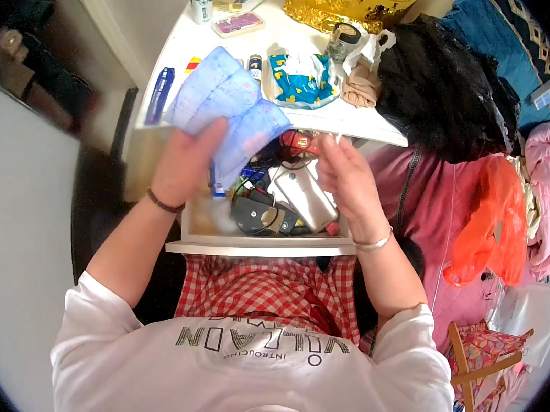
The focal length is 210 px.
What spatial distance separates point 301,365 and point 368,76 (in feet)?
1.480

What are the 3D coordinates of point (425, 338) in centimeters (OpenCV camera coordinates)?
(20.4, 17.8, 18.9)

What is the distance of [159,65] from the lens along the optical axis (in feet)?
0.856

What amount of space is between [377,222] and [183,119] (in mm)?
264

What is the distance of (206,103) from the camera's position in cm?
20.2

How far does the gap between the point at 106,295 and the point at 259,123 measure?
28.7 cm

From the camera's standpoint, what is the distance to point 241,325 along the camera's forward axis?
242 millimetres

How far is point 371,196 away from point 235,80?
0.687 ft

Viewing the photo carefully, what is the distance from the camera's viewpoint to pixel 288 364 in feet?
0.638

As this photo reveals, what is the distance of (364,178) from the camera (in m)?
0.243

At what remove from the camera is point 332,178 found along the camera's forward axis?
10.84 inches

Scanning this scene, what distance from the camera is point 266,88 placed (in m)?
0.276

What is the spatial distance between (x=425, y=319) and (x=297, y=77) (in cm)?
40.8

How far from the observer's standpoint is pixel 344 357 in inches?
8.04

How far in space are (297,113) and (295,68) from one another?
0.070 m

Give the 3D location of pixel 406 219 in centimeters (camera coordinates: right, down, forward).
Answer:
(29.2, 2.8, 40.5)

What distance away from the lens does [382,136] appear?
315 mm

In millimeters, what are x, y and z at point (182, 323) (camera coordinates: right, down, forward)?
(-121, 154, 228)
